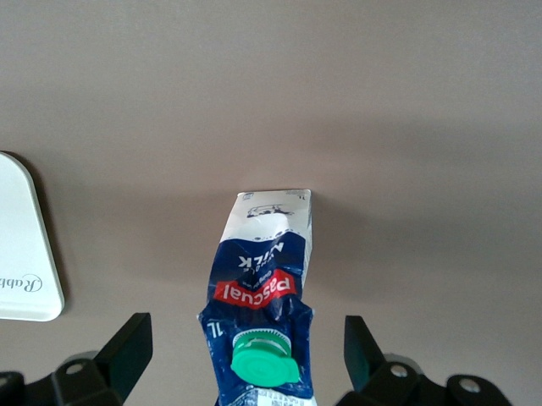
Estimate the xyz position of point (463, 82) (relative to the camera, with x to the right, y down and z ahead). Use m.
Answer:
(0.166, -0.107, 0.284)

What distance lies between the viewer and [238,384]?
176 mm

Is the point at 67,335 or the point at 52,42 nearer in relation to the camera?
the point at 52,42

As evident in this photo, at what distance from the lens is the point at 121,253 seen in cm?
38.1

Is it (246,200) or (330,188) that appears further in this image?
(330,188)

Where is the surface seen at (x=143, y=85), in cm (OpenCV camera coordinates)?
(-12.2, -11.2, 30.6)

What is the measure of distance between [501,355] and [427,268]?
0.162m

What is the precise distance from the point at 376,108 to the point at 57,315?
1.465 ft

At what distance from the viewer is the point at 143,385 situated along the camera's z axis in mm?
465

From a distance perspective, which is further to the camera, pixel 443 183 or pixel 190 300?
pixel 190 300

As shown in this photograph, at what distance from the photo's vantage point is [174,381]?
17.98 inches

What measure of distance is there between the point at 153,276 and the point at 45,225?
13.6cm

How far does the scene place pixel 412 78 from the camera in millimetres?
286

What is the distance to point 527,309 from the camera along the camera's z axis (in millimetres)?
367

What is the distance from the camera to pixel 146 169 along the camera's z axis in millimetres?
338

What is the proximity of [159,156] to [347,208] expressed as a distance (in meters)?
0.199

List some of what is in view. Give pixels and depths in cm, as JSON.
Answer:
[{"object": "carton", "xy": [263, 280], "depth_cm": 19.6}]

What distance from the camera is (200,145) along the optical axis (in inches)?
12.75
